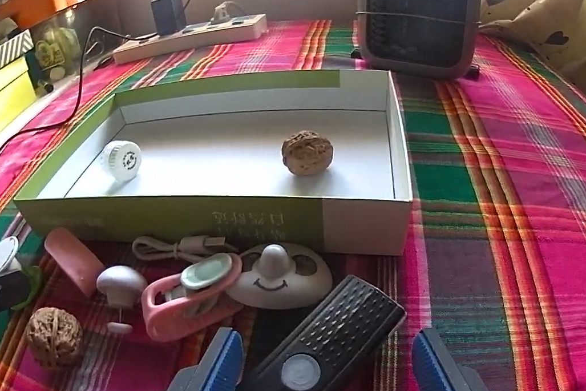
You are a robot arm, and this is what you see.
**How far back from the lens is the walnut at column 305, row 153?
1: 107 mm
2: 191 mm**
2

**Let's figure out how wide the walnut at column 305, row 153 is.
1: 15 mm
2: 8 mm
3: 4 mm
4: 29 mm**
4

**need distance the walnut at column 305, row 153 to the pink clip at column 176, row 318
1: 78 mm
2: 112 mm
3: 162 mm**
2

